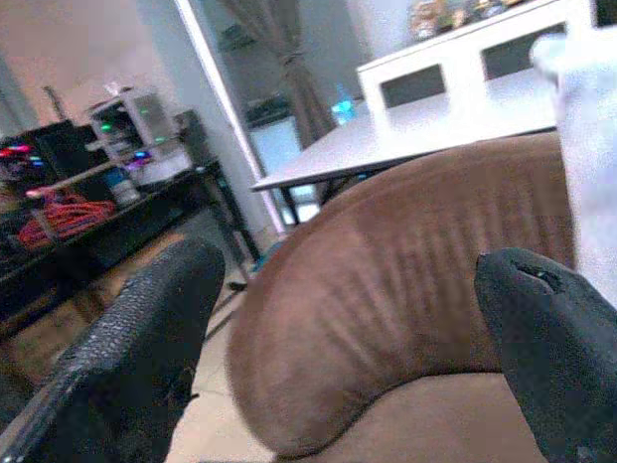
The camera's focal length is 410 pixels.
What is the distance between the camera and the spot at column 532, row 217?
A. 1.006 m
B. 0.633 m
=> B
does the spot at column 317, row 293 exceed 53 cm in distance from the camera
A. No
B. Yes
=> B
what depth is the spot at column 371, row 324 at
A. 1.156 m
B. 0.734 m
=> B
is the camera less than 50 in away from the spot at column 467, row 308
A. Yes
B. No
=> A
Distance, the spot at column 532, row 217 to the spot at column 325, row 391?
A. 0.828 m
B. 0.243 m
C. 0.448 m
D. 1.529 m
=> C
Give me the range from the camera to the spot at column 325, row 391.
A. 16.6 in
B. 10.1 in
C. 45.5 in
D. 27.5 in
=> D
